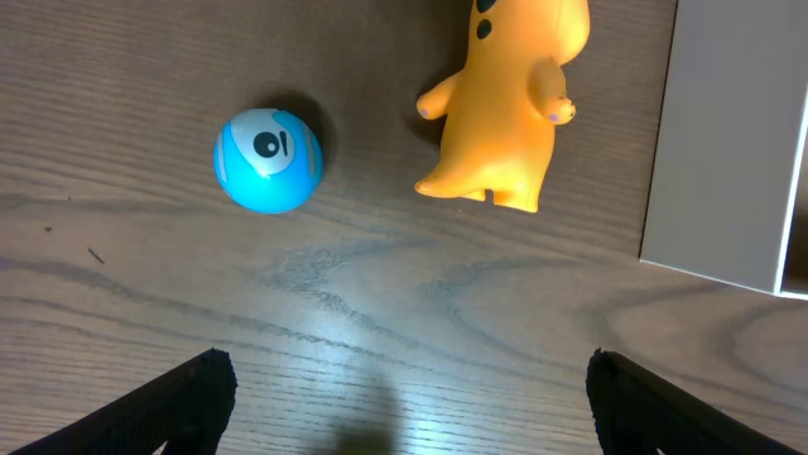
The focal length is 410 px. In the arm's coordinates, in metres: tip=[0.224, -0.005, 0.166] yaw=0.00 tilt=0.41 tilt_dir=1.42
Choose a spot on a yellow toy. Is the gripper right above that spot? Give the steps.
Yellow toy: at (503, 100)
Spot straight below the gripper: (387, 264)
Error right in the picture ≈ 0.057 m
Error up in the picture ≈ 0.094 m
Picture right, in the arm's axes = (cos(yaw), sin(yaw)) = (cos(0.00), sin(0.00)) = (1.000, 0.000)
Picture up, in the arm's axes = (-sin(yaw), cos(yaw)) = (0.000, 1.000)
Move = error right × picture right + error up × picture up = 0.057 × (1.000, 0.000) + 0.094 × (0.000, 1.000) = (0.057, 0.094) m
Goal = tip + move = (0.224, -0.005) + (0.057, 0.094) = (0.281, 0.089) m
Distance to move = √(0.057² + 0.094²) = 0.110 m
Lined up (within 0.02 m)? 0.110 ≥ 0.02, so no
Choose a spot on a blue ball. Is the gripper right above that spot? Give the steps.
Blue ball: at (268, 153)
Spot straight below the gripper: (387, 264)
Error right in the picture ≈ -0.062 m
Error up in the picture ≈ 0.065 m
Picture right, in the arm's axes = (cos(yaw), sin(yaw)) = (cos(0.00), sin(0.00)) = (1.000, 0.000)
Picture up, in the arm's axes = (-sin(yaw), cos(yaw)) = (0.000, 1.000)
Move = error right × picture right + error up × picture up = -0.062 × (1.000, 0.000) + 0.065 × (0.000, 1.000) = (-0.062, 0.065) m
Goal = tip + move = (0.224, -0.005) + (-0.062, 0.065) = (0.162, 0.060) m
Distance to move = √((-0.062)² + 0.065²) = 0.090 m
Lined up (within 0.02 m)? 0.090 ≥ 0.02, so no
